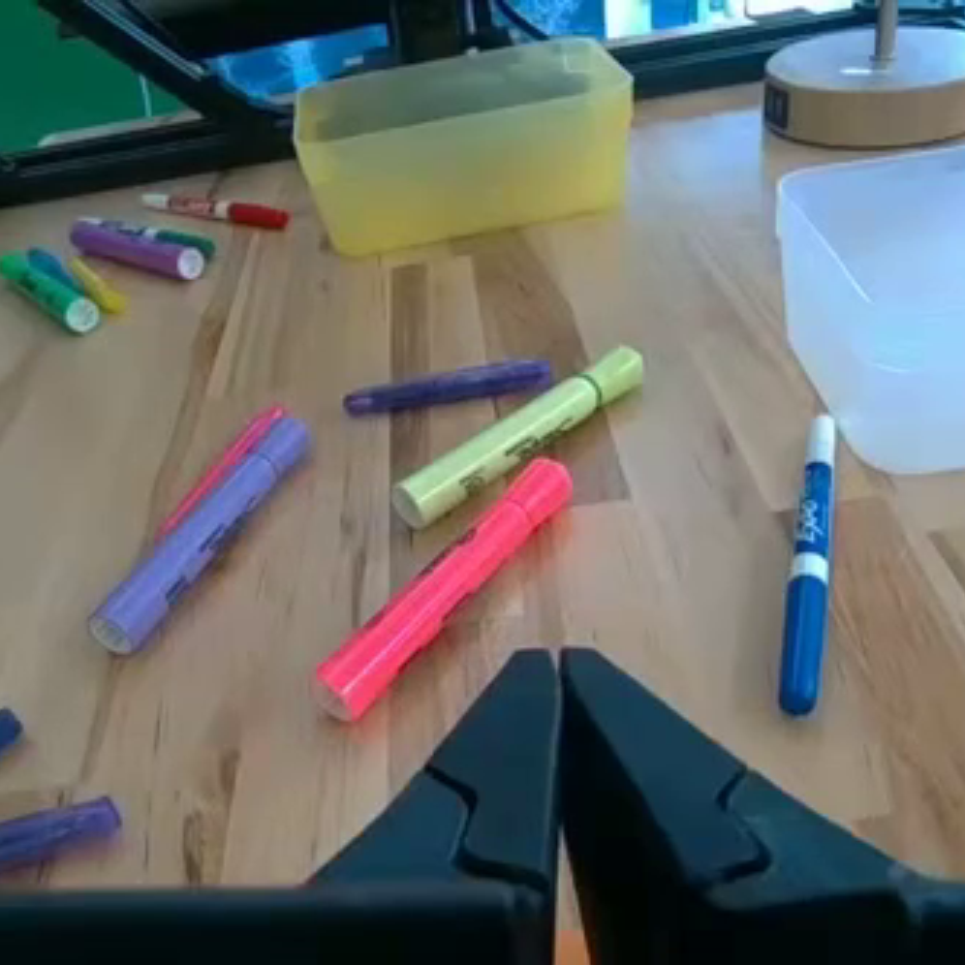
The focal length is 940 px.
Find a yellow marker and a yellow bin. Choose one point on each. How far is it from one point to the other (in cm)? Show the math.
Yellow marker: at (85, 274), depth ≈ 55.5 cm
Yellow bin: at (472, 143), depth ≈ 51.2 cm
Difference in the image plane ≈ 23.8 cm
Depth difference = 55.5 - 51.2 = 4.3 cm
Straight-line distance = √(difference in the image plane² + depth difference²) = √(23.8² + 4.3²) = 24.2 cm
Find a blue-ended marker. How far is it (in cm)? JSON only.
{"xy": [809, 585], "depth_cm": 27.6}
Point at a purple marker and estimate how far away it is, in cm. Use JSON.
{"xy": [138, 606], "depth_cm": 30.8}
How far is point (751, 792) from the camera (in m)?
0.069
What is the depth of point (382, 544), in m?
0.336
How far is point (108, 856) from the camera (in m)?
0.252
